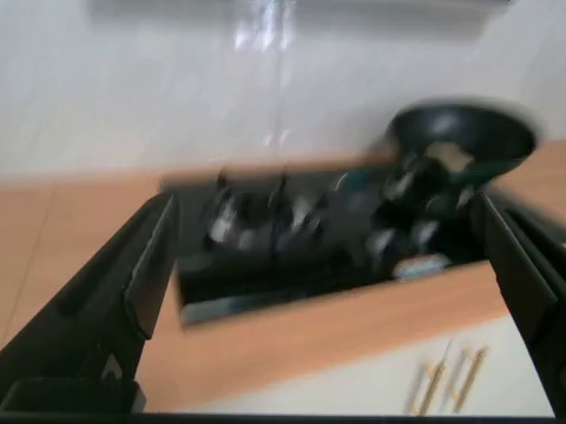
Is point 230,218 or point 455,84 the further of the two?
point 455,84

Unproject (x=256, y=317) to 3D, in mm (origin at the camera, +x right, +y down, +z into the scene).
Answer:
(-31, 126, 461)

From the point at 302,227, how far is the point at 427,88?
54.0 centimetres

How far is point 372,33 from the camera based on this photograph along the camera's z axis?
2.658 feet

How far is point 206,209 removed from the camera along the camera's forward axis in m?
0.639

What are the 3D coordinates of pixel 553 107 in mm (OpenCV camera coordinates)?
(741, -286, 1011)

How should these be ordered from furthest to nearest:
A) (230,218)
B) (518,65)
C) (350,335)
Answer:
(518,65) > (230,218) > (350,335)

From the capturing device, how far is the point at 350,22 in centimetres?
79.8

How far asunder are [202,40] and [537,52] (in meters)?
0.781

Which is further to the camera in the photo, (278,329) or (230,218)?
(230,218)

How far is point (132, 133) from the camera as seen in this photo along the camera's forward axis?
810mm

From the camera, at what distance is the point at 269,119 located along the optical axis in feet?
2.869

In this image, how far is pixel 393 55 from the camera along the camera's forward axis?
84.0 cm

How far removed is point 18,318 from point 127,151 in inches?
18.13

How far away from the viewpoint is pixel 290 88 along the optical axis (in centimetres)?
85.3

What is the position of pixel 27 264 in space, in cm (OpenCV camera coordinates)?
(-33.2, 6.8, 51.5)

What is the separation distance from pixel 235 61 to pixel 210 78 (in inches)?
2.39

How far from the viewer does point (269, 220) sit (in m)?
0.620

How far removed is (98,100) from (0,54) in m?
0.158

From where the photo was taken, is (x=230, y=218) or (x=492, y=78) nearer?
(x=230, y=218)

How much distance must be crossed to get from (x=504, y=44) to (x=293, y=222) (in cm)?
68.3

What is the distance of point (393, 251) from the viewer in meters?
0.584

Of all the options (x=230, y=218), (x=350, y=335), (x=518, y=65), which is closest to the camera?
(x=350, y=335)
